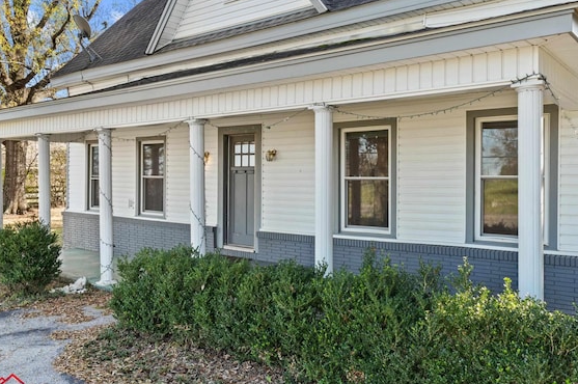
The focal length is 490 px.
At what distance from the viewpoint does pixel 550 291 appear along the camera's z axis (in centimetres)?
638

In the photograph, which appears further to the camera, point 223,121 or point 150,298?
point 223,121

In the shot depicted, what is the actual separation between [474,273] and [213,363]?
3.95 m

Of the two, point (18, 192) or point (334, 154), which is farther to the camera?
point (18, 192)

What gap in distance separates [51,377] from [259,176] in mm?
5413

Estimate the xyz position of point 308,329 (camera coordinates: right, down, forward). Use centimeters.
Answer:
(18, 123, 446)

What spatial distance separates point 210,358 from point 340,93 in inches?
133

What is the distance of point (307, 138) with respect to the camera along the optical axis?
29.3ft

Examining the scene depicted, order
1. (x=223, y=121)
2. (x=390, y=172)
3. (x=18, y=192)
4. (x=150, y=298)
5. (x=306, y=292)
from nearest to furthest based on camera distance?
(x=306, y=292) → (x=150, y=298) → (x=390, y=172) → (x=223, y=121) → (x=18, y=192)

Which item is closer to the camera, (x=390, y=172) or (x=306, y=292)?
(x=306, y=292)

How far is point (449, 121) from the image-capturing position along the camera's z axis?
730 centimetres

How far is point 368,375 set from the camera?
397cm

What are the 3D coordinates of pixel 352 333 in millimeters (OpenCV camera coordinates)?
(533, 1191, 4161)

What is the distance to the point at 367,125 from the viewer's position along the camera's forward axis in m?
8.23

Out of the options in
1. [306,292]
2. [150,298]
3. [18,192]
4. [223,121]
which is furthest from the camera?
[18,192]

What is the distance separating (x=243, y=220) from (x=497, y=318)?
719 centimetres

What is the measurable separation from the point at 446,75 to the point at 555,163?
2.46 metres

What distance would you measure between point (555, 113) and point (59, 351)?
22.5ft

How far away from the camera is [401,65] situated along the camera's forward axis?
5.37 meters

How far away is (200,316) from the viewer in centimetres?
531

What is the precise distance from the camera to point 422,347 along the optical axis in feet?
12.2

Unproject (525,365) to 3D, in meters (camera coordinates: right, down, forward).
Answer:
(1.54, 1.13, 3.18)

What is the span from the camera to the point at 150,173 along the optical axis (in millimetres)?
11970
